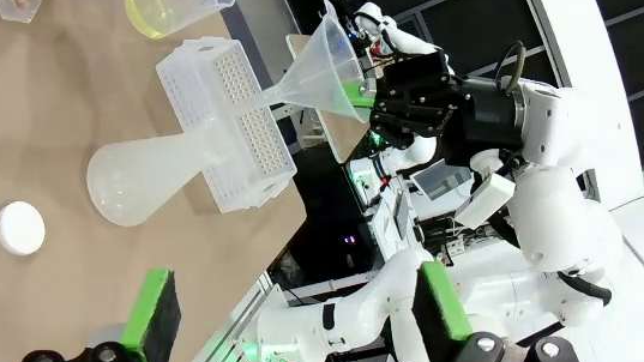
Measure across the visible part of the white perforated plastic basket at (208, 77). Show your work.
Actual size ≈ 28.9 cm
Opposite edges: (191, 41), (264, 203)
Size in pixels = √((264 − 191)² + (203 − 41)²) = 178 px
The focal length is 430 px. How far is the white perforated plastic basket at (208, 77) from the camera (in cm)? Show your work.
Distance from the camera = focal length × actual size / size in pixels = 430 × 28.9 / 178 = 69.8 cm
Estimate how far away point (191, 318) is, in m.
0.550
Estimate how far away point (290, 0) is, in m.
4.642
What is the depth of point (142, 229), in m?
0.530
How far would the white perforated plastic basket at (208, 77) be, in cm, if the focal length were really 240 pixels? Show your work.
Distance from the camera = focal length × actual size / size in pixels = 240 × 28.9 / 178 = 39.0 cm
